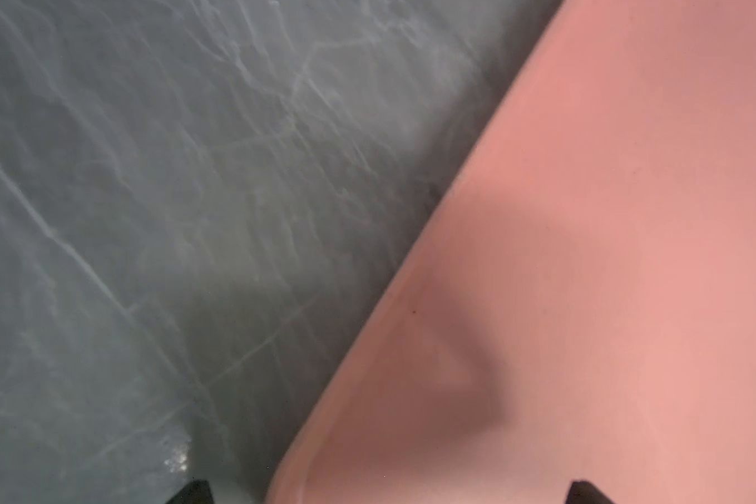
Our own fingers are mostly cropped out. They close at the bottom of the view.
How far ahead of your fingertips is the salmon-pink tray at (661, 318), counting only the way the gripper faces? Approximately 43 millimetres.
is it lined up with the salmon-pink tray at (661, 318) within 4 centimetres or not Nope.
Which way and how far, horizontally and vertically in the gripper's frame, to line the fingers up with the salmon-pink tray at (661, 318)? 86 millimetres right; 25 millimetres up.
